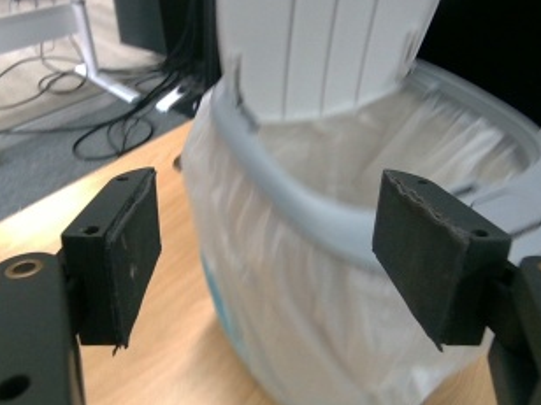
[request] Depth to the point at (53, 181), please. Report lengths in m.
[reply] Approximately 1.400m.
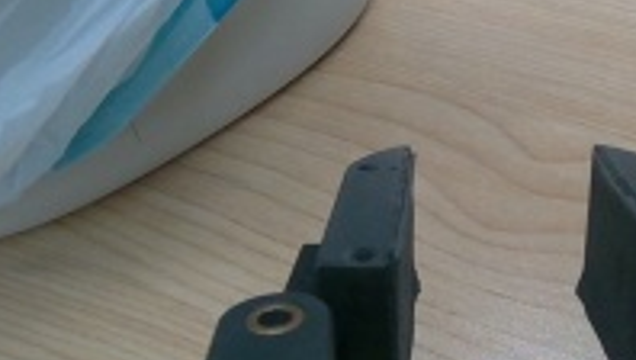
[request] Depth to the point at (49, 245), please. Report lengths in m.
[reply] Approximately 0.207m.
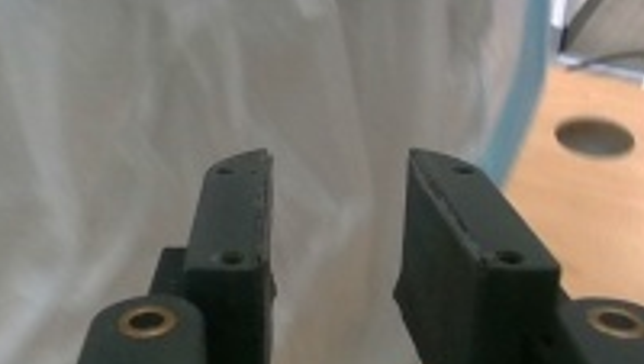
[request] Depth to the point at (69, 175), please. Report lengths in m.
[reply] Approximately 0.131m.
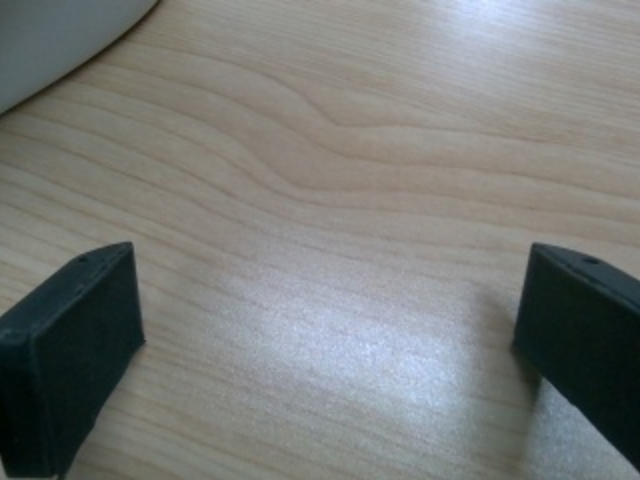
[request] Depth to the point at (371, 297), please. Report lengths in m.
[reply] Approximately 0.106m.
